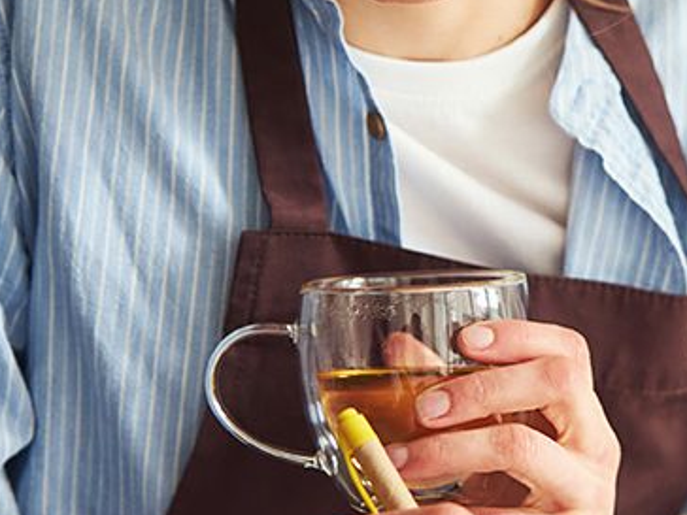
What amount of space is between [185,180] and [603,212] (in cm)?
25

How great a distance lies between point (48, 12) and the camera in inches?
47.9

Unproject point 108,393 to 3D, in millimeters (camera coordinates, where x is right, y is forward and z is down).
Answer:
(-134, 1189, 77)

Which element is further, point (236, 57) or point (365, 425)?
point (236, 57)

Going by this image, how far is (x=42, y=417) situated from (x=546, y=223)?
0.32 metres

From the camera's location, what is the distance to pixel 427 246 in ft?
4.07

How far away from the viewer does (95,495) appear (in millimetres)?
1197

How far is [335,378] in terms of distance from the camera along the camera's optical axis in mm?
917

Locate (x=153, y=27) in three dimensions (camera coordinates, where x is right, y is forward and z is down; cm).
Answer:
(-11, 124, -14)

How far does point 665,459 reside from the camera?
1.25 meters

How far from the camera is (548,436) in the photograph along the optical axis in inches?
36.4

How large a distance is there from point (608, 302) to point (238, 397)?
0.22 meters

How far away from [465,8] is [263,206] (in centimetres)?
19

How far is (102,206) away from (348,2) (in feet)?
0.69

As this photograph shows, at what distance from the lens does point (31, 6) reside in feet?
3.98

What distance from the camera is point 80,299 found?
118 cm

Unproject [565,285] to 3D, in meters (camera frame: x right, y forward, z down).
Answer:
(0.13, 1.20, 0.02)

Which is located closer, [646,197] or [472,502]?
[472,502]

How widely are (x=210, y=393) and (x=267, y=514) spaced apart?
167 mm

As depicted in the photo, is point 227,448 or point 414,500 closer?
point 414,500

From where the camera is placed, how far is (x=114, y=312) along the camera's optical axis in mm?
1190
